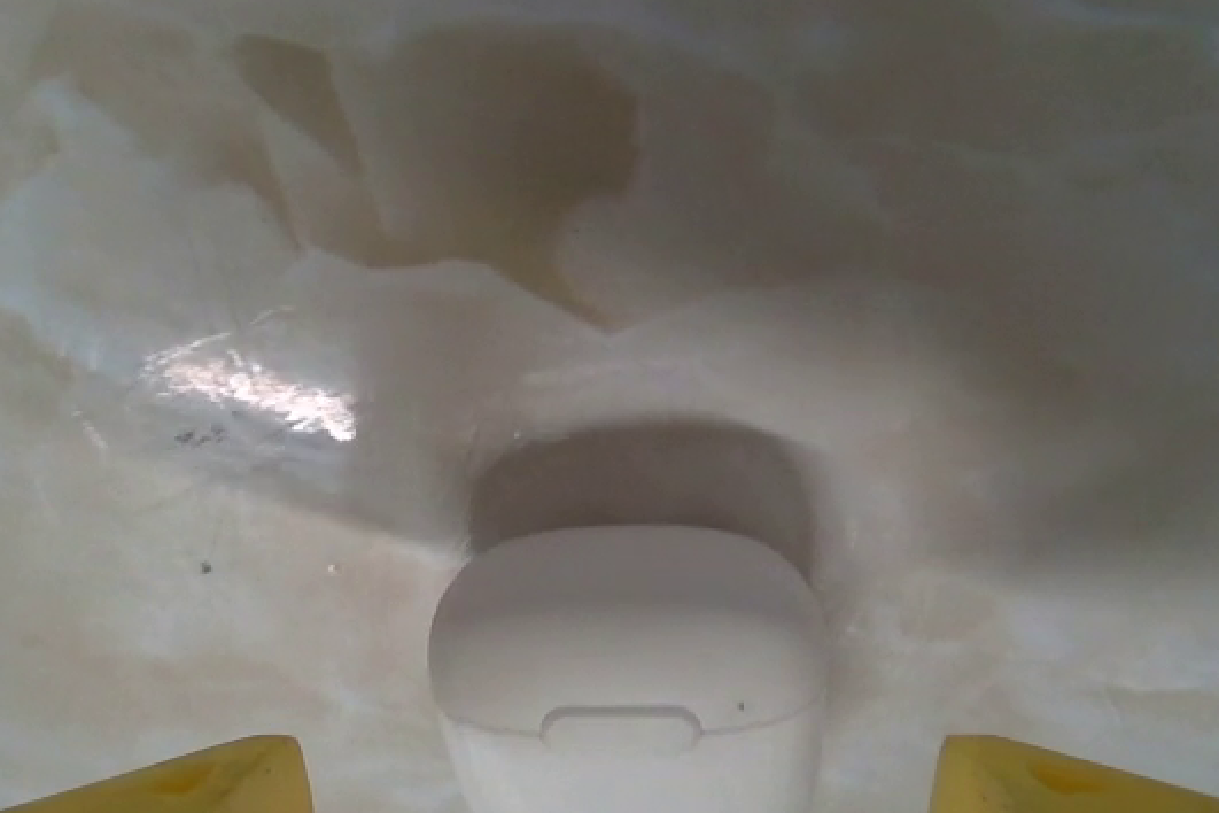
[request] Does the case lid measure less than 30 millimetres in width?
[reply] Yep
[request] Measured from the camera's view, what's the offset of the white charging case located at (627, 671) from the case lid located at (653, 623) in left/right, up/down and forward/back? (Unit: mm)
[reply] 3 millimetres left; 5 millimetres down; 0 millimetres forward
